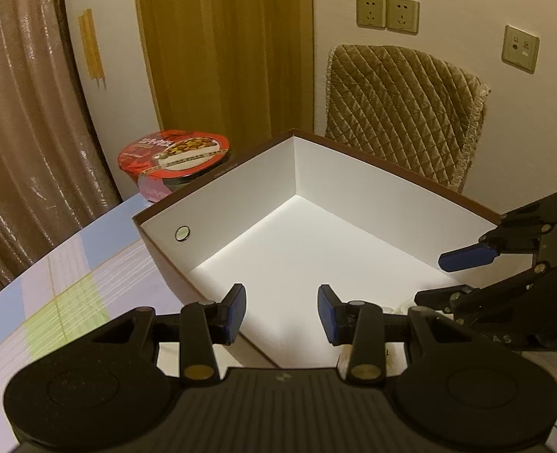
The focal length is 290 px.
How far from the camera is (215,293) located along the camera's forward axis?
32.9cm

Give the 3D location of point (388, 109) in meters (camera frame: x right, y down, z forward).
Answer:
(0.269, -0.284, 0.621)

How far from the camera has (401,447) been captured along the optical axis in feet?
0.120

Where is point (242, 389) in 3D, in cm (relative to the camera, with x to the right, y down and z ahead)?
(-0.8, 3.6, 5.5)

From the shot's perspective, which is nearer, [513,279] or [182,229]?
[513,279]

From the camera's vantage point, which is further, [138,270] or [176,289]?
[138,270]

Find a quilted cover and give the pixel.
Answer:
[400,111]

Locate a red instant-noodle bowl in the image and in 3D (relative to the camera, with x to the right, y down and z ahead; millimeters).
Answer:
(174, 153), at (-158, -110, 402)

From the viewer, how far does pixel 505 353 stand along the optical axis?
0.053 m

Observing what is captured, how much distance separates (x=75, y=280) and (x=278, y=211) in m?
0.334

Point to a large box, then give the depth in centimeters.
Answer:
[258,191], 38.3 centimeters

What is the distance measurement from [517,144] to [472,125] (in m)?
0.158

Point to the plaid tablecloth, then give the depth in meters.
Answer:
[58, 283], 0.341 meters

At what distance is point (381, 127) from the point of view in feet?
2.164

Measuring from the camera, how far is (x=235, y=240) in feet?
1.277

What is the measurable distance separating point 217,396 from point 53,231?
59.43 inches

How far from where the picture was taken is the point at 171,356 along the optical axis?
27.1 cm

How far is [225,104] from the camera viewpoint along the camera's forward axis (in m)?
0.598

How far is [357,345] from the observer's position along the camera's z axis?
0.235 ft

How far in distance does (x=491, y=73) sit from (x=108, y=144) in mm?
1253

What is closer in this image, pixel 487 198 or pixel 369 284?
pixel 369 284
